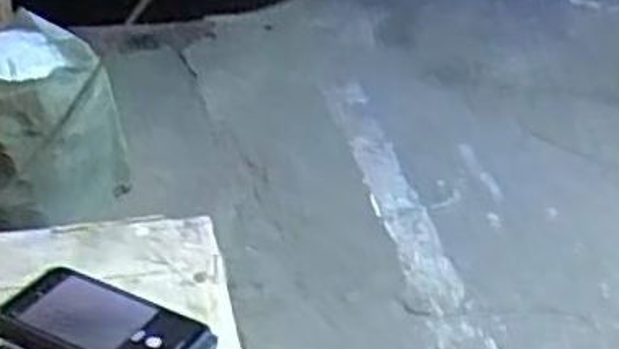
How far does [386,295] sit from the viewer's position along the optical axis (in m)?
2.145

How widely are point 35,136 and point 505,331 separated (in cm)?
108.2

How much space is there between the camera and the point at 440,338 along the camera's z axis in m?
2.060

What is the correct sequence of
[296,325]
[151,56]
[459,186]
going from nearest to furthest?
[296,325] → [459,186] → [151,56]

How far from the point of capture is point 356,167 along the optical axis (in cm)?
265.4

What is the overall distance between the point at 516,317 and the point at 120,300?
4.947ft

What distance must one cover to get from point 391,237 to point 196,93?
0.836 meters

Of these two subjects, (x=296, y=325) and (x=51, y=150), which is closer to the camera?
(x=51, y=150)

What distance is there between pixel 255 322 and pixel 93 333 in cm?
126.2

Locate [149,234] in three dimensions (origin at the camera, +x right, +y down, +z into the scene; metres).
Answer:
(-0.145, 0.054, 0.909)

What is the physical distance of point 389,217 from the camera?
7.996 feet

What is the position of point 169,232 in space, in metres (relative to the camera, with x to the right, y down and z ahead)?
(-0.129, 0.053, 0.917)

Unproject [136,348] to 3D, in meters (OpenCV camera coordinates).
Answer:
(-0.133, 0.133, 0.767)

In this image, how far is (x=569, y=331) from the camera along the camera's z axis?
2.169 meters

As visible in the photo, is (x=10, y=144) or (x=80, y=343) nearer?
(x=80, y=343)

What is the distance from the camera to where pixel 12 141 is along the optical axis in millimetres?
1592

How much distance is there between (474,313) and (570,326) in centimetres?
22.6

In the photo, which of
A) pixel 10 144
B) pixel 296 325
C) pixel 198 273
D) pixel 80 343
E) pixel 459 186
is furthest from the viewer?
pixel 459 186

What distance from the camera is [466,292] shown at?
2.185 meters

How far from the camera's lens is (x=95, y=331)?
0.785 metres

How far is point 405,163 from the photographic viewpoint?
2481mm

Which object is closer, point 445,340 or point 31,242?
point 31,242

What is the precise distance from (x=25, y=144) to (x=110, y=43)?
46.42 inches
